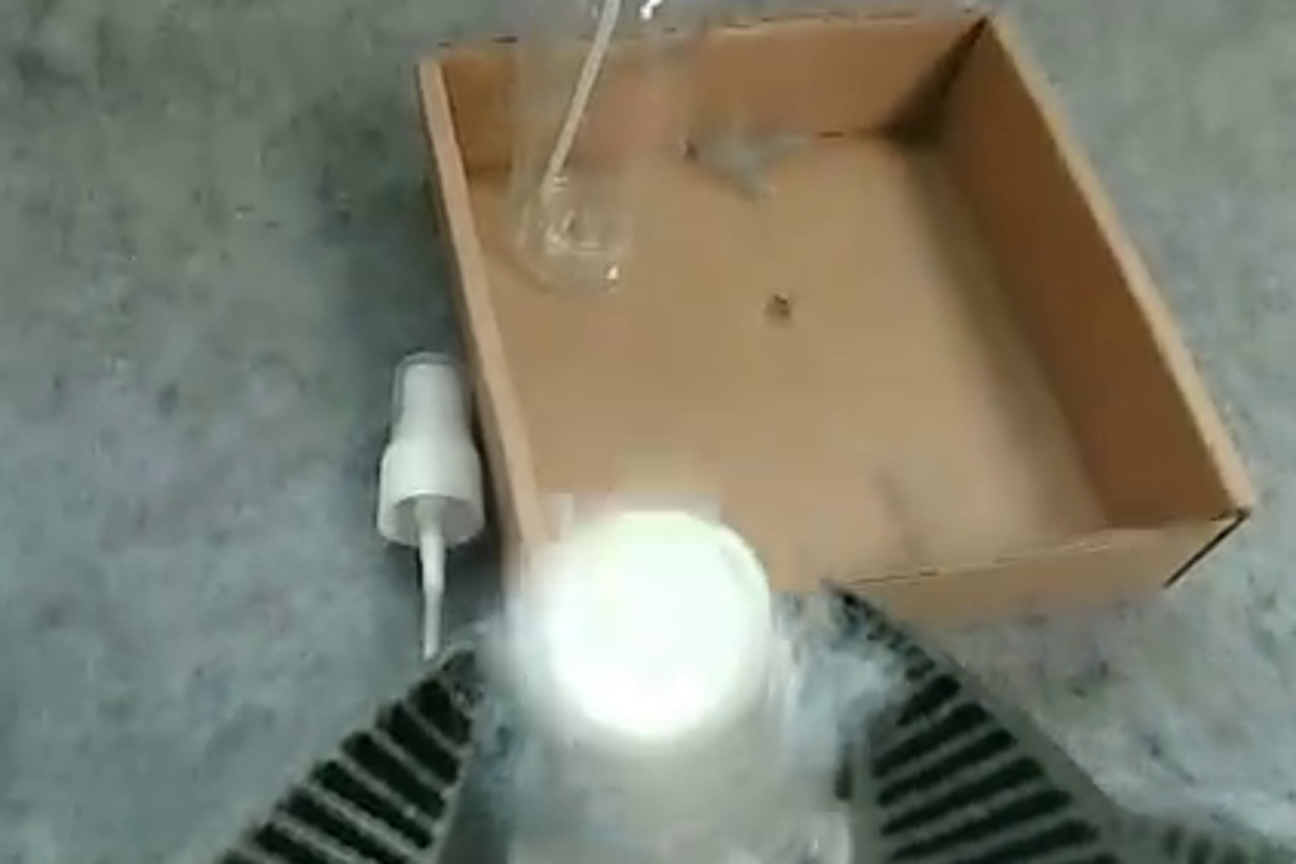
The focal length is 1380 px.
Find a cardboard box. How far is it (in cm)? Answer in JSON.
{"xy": [1037, 323], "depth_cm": 42.3}
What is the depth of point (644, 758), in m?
0.115
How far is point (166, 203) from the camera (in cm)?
41.9
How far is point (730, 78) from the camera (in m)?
0.434
